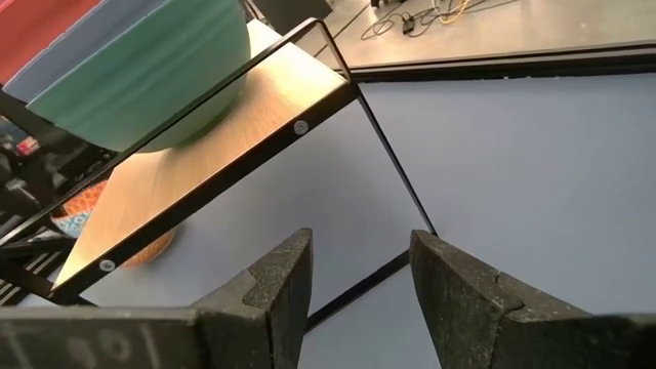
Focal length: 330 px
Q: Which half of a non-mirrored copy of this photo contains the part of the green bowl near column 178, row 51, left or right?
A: left
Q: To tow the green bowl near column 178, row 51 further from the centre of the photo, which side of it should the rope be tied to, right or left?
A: left
